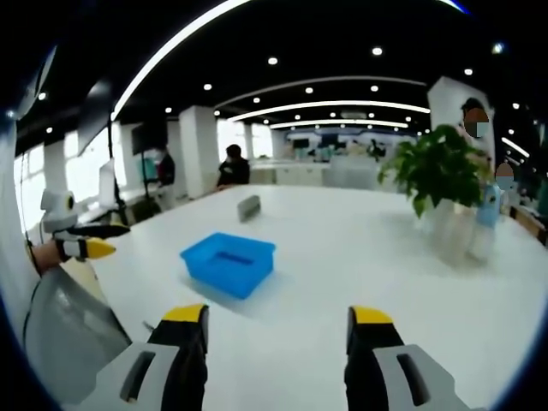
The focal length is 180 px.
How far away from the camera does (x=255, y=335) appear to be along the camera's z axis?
0.216m

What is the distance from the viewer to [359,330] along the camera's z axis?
0.070m

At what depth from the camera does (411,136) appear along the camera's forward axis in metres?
3.808

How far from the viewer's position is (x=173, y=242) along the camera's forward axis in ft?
1.659

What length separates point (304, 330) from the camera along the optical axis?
0.219 meters

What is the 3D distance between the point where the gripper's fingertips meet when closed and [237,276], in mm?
161

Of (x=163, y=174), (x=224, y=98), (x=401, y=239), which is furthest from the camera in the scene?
(x=224, y=98)

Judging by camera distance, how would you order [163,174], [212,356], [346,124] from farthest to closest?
[346,124] → [163,174] → [212,356]

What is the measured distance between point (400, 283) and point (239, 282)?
29.7 centimetres

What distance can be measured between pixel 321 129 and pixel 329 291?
5647 millimetres

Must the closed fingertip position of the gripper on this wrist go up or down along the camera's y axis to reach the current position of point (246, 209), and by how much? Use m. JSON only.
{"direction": "up", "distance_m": 0.094}

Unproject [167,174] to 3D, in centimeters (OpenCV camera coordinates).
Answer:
(-156.6, -63.4, 220.2)

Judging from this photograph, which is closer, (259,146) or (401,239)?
(401,239)

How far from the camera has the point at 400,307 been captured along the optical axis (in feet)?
0.720

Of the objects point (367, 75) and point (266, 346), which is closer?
point (266, 346)

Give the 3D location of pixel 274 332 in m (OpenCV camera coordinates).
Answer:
(-0.003, 0.161, 0.219)

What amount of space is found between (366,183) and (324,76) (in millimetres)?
2785

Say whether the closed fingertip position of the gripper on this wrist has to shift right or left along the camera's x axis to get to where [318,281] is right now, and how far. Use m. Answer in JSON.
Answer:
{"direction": "right", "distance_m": 0.076}

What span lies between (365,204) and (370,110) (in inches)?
200.37

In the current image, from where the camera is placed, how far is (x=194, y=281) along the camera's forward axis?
13.05 inches

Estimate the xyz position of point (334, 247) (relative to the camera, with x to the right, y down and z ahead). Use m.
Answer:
(0.144, 0.073, 0.431)

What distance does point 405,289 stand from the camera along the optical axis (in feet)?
0.832

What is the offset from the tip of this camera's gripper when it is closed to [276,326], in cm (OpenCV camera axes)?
(-0.5, 9.5, 10.4)

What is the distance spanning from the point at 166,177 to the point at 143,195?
0.573 m

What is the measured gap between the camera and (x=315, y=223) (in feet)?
1.901

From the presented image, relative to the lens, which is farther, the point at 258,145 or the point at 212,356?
the point at 258,145

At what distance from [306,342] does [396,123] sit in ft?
19.125
